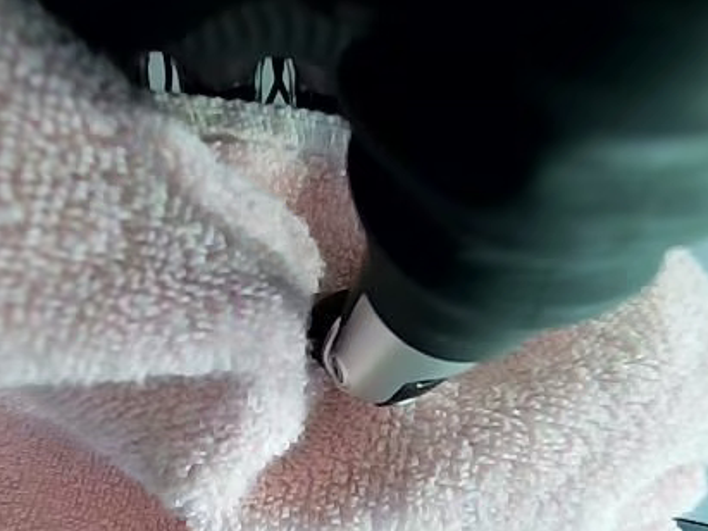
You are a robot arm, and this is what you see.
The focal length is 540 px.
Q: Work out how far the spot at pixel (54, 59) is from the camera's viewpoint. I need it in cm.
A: 8.4 centimetres
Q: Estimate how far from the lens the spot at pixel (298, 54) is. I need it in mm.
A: 87 millimetres
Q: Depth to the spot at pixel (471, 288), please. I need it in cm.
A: 7.3 centimetres
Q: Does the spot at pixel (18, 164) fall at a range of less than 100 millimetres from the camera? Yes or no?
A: yes
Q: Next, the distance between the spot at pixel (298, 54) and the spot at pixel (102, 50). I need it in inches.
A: 1.3 inches
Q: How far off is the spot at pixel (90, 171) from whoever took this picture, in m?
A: 0.082 metres
